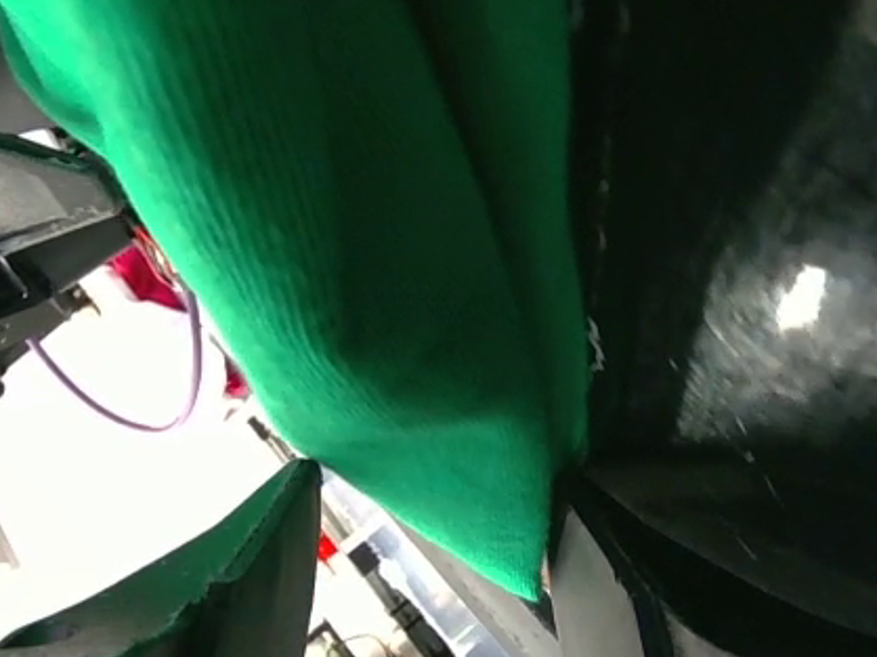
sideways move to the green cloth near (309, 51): Left: 0.8 centimetres.
